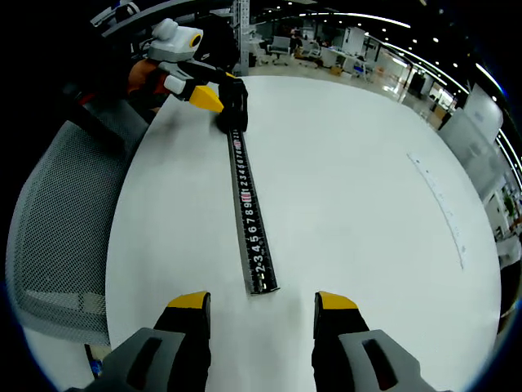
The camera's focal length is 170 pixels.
Edge to edge, how wide is the tape measure in cm?
-> 2.5 cm
